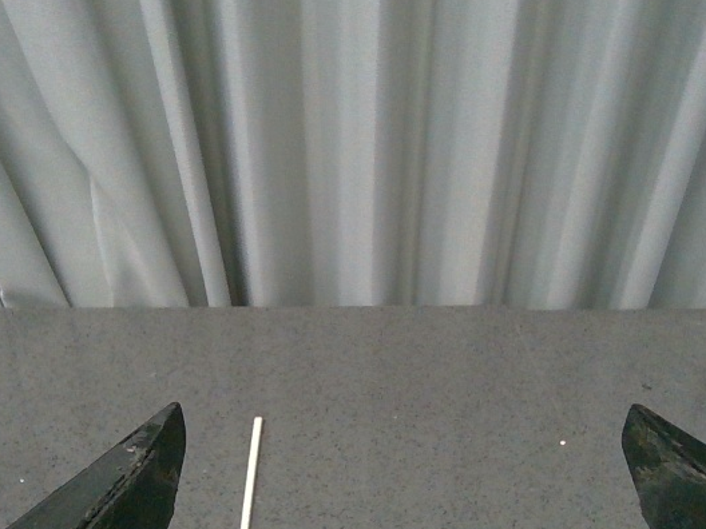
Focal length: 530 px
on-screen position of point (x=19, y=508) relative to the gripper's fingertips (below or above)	below
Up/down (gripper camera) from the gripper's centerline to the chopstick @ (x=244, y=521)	down
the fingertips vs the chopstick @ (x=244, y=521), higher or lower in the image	higher
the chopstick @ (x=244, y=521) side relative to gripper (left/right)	left
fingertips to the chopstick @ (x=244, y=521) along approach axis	19.1 centimetres
